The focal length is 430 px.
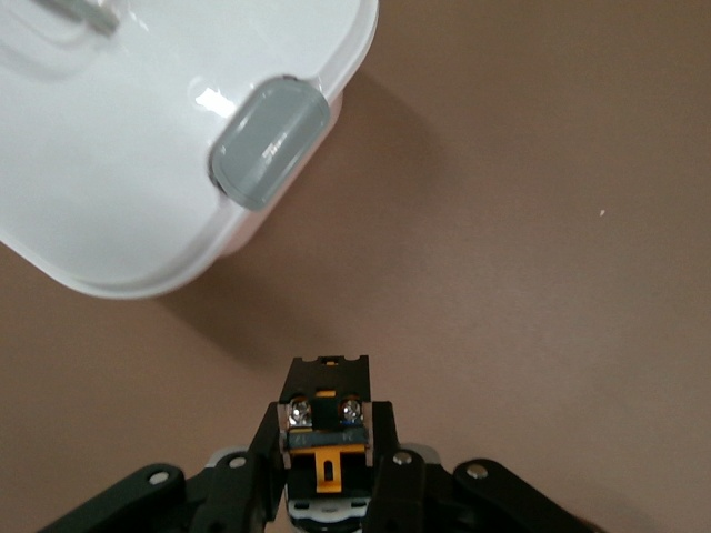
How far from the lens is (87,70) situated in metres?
0.207

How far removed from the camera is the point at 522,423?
357mm

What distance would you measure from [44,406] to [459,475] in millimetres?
390

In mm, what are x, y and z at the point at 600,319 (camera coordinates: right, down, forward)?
(203, 43, 357)

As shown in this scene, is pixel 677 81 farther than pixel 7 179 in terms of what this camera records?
Yes

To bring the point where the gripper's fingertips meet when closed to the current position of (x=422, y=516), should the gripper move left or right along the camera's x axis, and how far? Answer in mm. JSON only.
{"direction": "right", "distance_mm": 24}

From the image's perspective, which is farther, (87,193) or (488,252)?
(488,252)

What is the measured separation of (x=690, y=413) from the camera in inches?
14.02

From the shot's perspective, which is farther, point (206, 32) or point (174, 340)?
point (174, 340)

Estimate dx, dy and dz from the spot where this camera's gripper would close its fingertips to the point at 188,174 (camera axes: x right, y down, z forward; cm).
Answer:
(-7.0, -10.4, 4.1)

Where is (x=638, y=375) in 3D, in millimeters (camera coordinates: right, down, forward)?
(234, 90, 357)

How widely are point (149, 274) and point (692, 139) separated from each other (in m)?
0.426

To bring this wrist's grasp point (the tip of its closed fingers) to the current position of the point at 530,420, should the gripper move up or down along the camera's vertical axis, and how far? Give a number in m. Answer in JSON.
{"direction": "down", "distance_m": 0.067}

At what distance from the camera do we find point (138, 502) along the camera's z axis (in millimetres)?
99

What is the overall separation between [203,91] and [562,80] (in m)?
0.299

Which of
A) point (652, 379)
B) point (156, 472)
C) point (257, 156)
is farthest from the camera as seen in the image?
point (652, 379)

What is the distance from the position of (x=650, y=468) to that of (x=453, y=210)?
0.271 meters

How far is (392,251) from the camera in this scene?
0.359m

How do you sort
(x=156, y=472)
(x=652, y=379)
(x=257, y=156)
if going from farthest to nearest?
(x=652, y=379) → (x=257, y=156) → (x=156, y=472)

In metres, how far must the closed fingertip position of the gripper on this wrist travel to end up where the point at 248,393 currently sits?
0.216

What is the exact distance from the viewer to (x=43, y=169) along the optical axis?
206 millimetres

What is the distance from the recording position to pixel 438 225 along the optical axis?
35.9cm

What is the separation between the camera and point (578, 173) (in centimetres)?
35.8

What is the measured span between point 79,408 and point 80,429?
0.018 metres

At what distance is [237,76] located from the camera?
205mm

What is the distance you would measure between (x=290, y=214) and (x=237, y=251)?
5.4 cm

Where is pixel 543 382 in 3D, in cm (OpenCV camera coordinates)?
(15.5, 9.5, 35.7)
